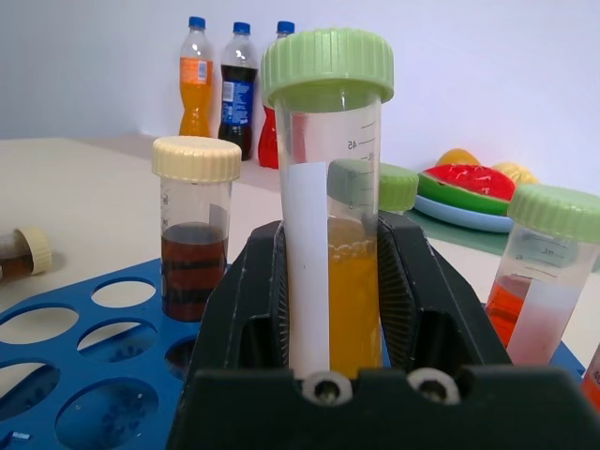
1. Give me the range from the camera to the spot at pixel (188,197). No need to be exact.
14 cm
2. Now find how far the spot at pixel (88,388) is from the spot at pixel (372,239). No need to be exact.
10 cm
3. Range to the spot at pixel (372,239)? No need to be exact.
9 cm
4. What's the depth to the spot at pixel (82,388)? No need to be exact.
11 cm
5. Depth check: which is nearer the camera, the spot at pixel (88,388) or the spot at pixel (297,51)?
the spot at pixel (297,51)
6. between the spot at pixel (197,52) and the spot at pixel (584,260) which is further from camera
the spot at pixel (197,52)
